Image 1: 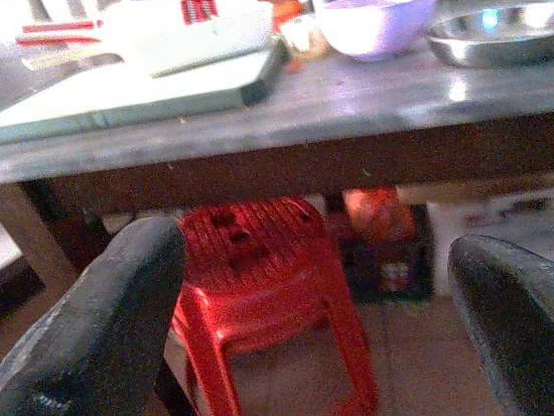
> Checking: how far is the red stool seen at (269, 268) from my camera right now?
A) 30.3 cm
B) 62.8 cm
B
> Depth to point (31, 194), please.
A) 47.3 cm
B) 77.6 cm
A
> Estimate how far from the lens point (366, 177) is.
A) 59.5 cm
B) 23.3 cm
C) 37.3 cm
C
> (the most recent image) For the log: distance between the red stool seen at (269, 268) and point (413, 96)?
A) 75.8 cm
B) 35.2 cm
B
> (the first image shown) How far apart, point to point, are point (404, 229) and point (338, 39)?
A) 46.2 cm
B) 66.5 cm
B
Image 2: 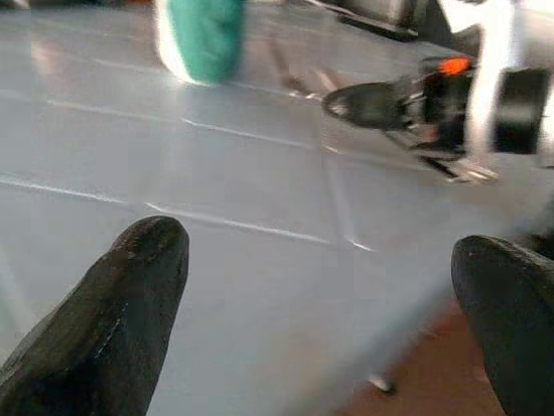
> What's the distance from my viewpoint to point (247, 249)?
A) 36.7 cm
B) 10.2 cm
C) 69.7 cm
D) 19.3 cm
D
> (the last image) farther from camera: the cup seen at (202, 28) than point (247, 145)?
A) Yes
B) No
A
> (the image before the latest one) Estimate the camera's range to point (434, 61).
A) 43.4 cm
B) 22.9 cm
A
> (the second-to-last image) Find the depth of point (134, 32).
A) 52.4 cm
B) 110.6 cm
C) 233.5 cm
A
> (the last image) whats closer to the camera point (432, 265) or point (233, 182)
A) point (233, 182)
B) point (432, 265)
B
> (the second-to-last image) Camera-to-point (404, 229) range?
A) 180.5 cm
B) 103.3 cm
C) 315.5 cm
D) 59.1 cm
B
